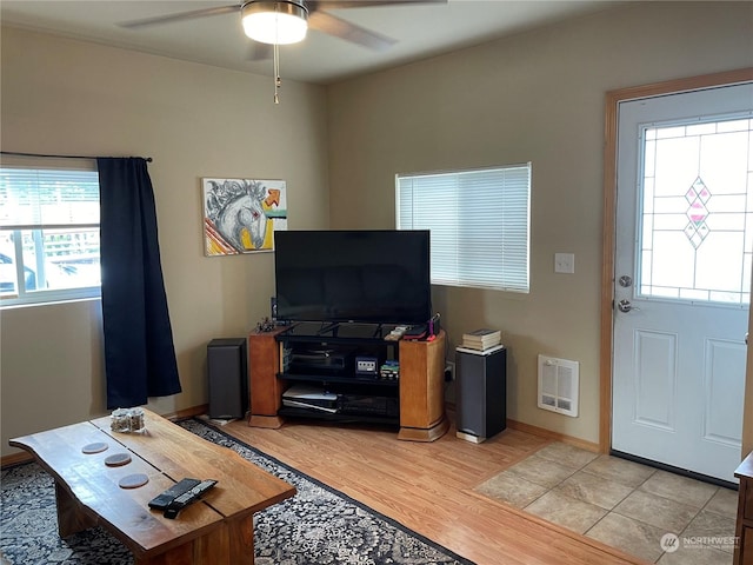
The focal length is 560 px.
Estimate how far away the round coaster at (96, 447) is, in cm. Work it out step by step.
Edges: (81, 450), (108, 446)
True size parallel to the image plane ≈ 12.1 cm
Apparent size = √((108 − 81)² + (450 − 446)²) = 27 px
Distance = focal length × true size ÷ apparent size = 560 × 12.1 ÷ 27 = 251.0 cm
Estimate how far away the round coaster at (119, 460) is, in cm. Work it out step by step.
Edges: (104, 462), (131, 457)
True size parallel to the image plane ≈ 11.7 cm
Apparent size = √((131 − 104)² + (462 − 457)²) = 27 px
Distance = focal length × true size ÷ apparent size = 560 × 11.7 ÷ 27 = 242.7 cm
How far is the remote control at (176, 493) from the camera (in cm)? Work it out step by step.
Edges: (151, 509), (194, 479)
True size parallel to the image plane ≈ 19.4 cm
Apparent size = √((194 − 151)² + (509 − 479)²) = 52 px
Distance = focal length × true size ÷ apparent size = 560 × 19.4 ÷ 52 = 208.9 cm
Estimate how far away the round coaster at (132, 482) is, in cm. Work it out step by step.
Edges: (118, 485), (148, 477)
True size parallel to the image plane ≈ 12.1 cm
Apparent size = √((148 − 118)² + (485 − 477)²) = 31 px
Distance = focal length × true size ÷ apparent size = 560 × 12.1 ÷ 31 = 218.6 cm
